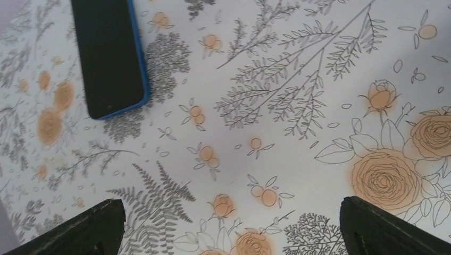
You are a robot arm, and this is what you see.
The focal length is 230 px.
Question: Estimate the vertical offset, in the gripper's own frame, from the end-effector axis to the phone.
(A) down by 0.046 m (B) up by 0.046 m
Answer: B

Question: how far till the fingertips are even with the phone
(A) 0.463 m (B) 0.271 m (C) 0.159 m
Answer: C

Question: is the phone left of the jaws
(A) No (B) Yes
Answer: B

